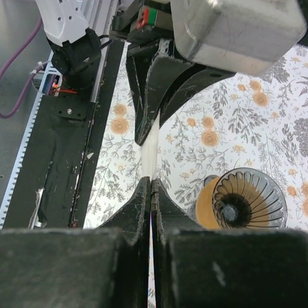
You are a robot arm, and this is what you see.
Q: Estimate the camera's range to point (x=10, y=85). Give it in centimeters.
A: 55.3 cm
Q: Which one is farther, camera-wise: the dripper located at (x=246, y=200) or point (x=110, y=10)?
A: Point (x=110, y=10)
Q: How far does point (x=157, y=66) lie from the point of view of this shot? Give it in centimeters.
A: 14.9 cm
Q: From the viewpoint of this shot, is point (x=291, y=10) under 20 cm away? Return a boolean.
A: True
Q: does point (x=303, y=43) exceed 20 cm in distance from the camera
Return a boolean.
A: False
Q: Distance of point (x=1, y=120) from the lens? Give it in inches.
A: 20.5 in
